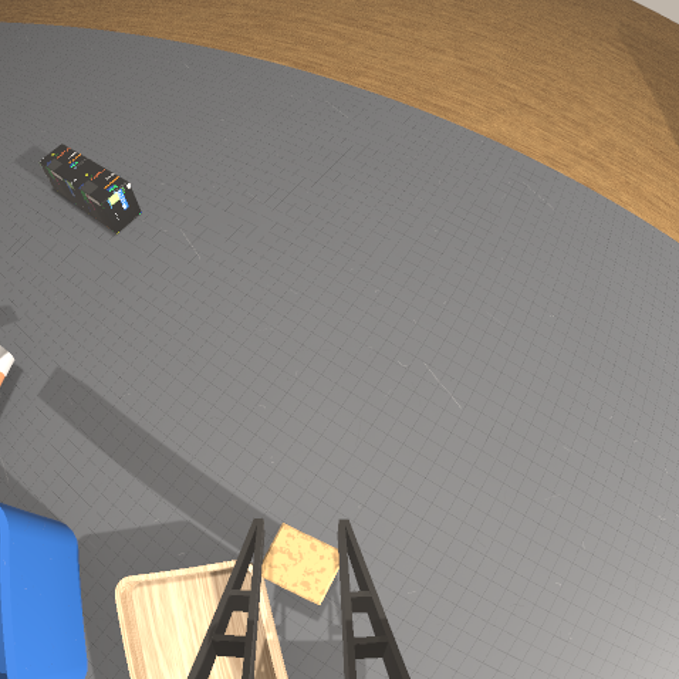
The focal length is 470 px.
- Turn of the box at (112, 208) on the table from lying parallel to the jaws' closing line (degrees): 38
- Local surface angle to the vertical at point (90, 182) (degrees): 90
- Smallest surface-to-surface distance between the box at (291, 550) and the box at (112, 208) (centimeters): 28.1
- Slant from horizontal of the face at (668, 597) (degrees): 0
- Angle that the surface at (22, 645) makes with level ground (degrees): 89
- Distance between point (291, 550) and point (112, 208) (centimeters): 30.3
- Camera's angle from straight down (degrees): 29
